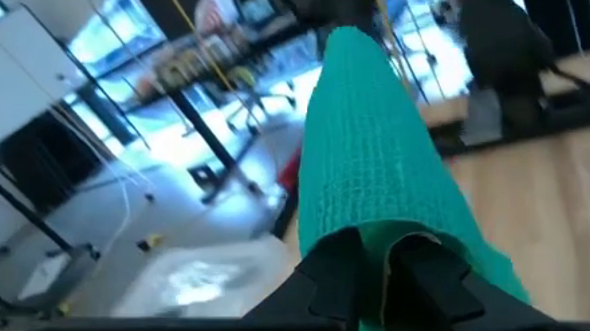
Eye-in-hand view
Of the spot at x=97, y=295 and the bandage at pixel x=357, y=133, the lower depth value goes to the bandage at pixel x=357, y=133.
